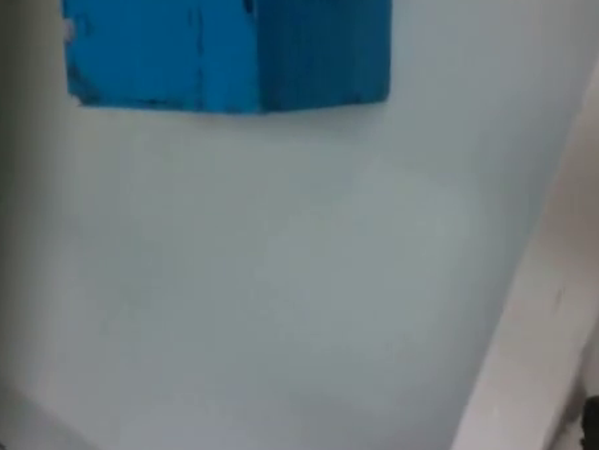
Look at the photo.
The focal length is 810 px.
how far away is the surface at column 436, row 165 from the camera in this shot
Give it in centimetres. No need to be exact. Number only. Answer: 19
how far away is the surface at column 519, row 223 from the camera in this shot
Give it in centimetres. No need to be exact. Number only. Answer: 18
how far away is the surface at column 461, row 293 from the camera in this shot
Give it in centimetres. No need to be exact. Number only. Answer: 19
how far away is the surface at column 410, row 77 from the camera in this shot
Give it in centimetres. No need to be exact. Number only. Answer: 19
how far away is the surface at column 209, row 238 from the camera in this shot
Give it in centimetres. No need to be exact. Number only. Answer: 25
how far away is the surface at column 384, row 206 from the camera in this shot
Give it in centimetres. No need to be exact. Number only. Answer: 20
